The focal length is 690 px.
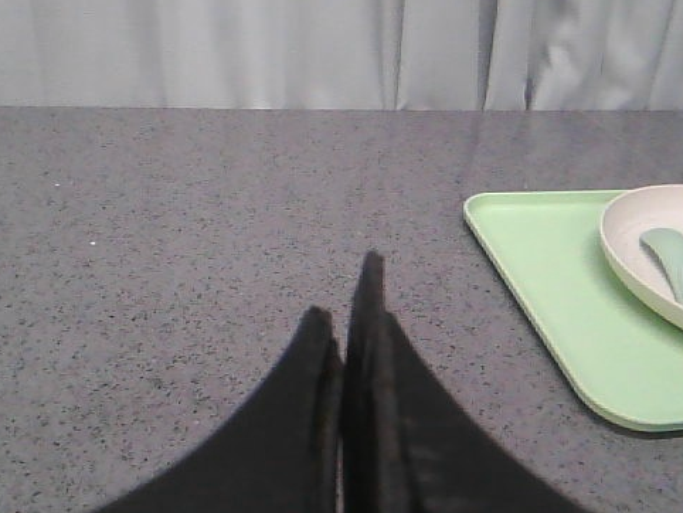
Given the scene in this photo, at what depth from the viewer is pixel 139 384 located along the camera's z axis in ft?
1.30

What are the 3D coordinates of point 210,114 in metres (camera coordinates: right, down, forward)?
(-0.142, -0.154, 0.747)

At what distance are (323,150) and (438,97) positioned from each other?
188mm

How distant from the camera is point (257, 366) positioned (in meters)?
0.41

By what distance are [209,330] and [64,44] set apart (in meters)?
0.42

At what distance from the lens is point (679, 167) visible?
27.83 inches

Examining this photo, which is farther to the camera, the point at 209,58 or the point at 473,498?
the point at 209,58

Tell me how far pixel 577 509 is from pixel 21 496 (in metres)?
0.33

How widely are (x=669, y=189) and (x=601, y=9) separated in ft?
0.95

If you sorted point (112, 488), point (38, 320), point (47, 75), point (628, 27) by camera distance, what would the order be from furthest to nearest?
point (628, 27) > point (47, 75) > point (38, 320) > point (112, 488)

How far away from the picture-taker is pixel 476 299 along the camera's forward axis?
19.04 inches

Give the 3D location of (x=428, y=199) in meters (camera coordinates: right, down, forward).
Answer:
(0.077, -0.051, 0.611)

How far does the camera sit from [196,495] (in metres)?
0.07

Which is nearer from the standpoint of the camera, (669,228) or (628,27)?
(669,228)

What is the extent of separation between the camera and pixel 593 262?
20.83 inches

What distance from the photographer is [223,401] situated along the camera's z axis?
389 mm

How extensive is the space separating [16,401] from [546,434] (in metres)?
0.28

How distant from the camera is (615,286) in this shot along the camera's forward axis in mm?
503

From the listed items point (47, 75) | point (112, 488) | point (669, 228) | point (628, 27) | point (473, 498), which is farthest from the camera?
point (628, 27)

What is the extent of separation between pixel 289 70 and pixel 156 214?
27.5 cm

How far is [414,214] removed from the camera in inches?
22.99

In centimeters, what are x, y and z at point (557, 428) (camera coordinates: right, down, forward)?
(11.8, 9.3, 38.7)

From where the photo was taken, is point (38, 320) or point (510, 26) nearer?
point (38, 320)
